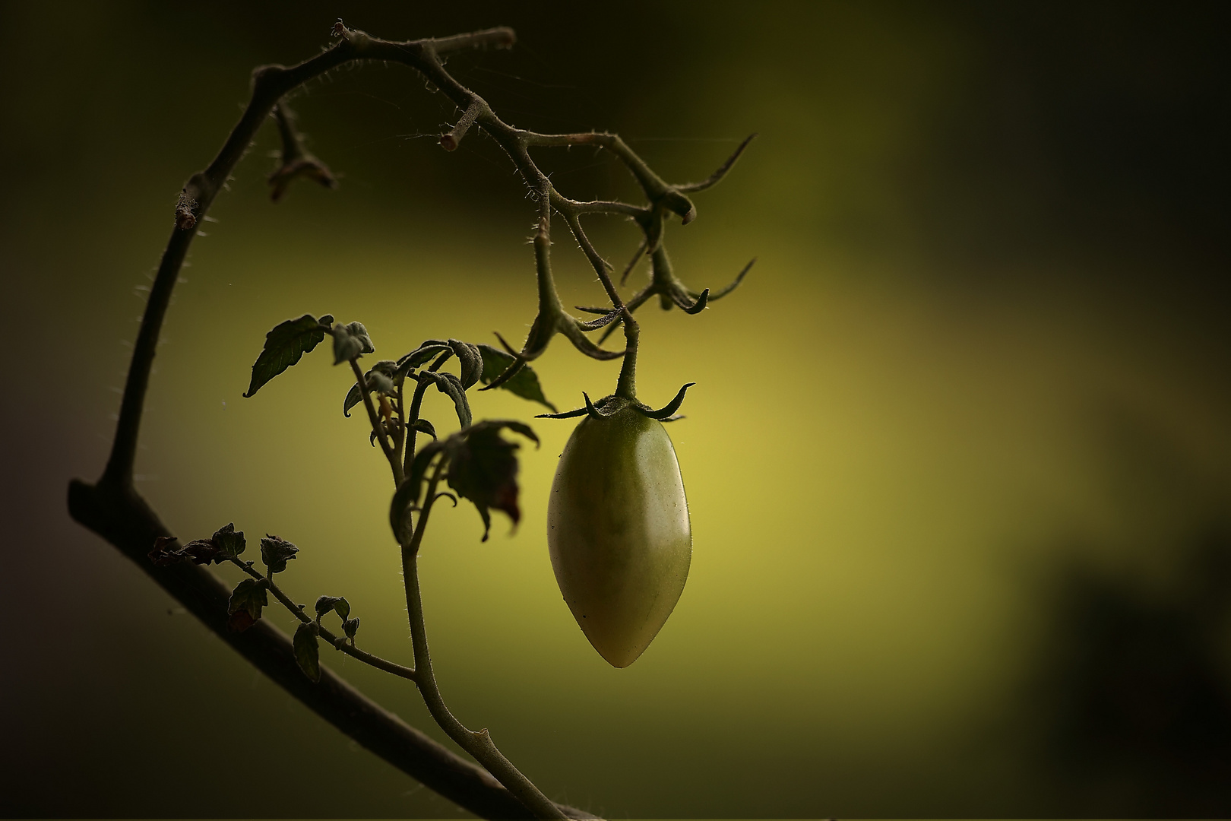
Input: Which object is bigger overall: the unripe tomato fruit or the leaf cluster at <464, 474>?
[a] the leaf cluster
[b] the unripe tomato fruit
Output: [b] the unripe tomato fruit
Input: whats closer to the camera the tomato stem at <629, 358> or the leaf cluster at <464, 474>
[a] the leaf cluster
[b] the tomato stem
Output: [a] the leaf cluster
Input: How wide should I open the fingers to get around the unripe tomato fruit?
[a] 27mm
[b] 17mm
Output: [a] 27mm
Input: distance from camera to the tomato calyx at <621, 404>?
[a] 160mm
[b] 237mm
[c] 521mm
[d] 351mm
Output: [b] 237mm
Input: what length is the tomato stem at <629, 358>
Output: 17mm
